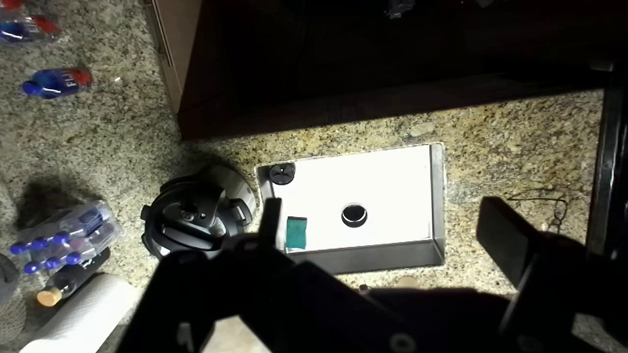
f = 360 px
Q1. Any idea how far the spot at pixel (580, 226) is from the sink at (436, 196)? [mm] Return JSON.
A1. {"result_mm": 407}

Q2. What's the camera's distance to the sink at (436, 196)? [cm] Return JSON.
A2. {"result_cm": 110.1}

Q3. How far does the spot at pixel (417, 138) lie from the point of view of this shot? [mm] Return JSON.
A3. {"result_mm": 967}

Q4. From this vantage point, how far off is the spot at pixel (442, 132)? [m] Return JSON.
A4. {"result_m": 0.957}

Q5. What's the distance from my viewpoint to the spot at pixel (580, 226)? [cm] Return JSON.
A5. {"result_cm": 104.1}

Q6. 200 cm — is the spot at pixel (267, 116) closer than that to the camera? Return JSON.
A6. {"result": true}

